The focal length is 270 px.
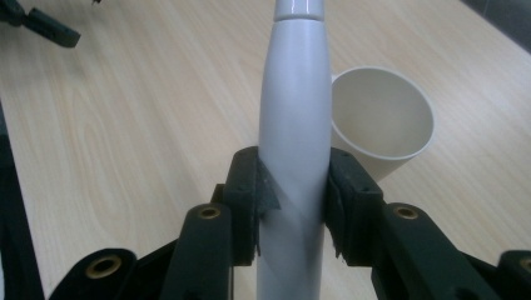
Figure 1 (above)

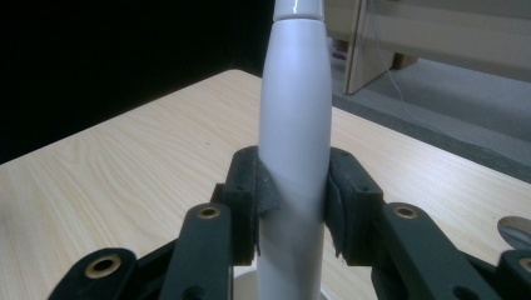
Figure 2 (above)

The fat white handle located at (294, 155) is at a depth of 8.7 centimeters.
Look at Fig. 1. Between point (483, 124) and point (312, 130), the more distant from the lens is point (483, 124).
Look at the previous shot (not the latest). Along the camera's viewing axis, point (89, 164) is 25.2 centimeters out.
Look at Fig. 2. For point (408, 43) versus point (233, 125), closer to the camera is point (233, 125).
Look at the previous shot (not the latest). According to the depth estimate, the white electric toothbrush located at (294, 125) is 8.4 centimeters from the camera.
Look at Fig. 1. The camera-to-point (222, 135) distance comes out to 27.5 centimeters.
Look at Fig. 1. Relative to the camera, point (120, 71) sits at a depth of 30.2 centimeters.
